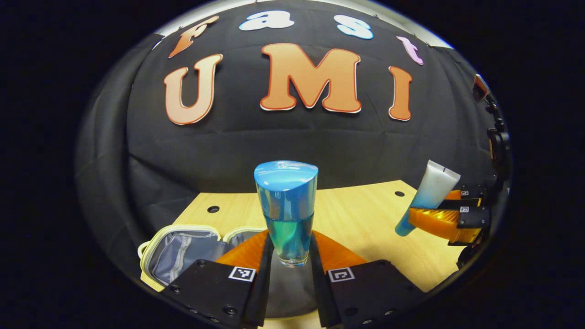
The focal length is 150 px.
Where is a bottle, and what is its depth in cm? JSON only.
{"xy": [287, 212], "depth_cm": 8.6}
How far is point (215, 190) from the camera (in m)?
0.654
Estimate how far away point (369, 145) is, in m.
0.595
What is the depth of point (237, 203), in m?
0.603
